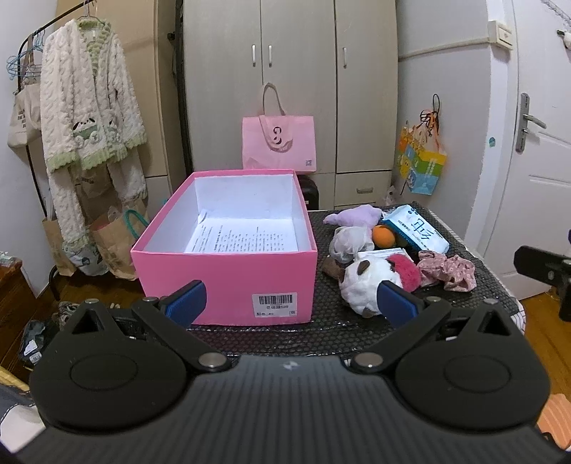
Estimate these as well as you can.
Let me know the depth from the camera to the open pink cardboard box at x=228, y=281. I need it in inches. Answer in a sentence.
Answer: Looking through the camera, the open pink cardboard box at x=228, y=281 is about 10.9in away.
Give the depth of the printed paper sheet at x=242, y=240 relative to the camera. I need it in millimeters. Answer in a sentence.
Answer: The z-distance from the camera to the printed paper sheet at x=242, y=240 is 487mm.
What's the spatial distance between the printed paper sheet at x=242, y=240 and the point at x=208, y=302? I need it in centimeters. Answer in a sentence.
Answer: A straight line from the printed paper sheet at x=242, y=240 to the point at x=208, y=302 would be 20.6cm long.
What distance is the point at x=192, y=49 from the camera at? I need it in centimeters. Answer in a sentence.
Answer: The z-distance from the camera to the point at x=192, y=49 is 95.5cm.
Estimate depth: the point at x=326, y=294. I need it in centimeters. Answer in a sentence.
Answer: The estimated depth of the point at x=326, y=294 from the camera is 36.3cm.
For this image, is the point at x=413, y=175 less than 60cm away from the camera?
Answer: no
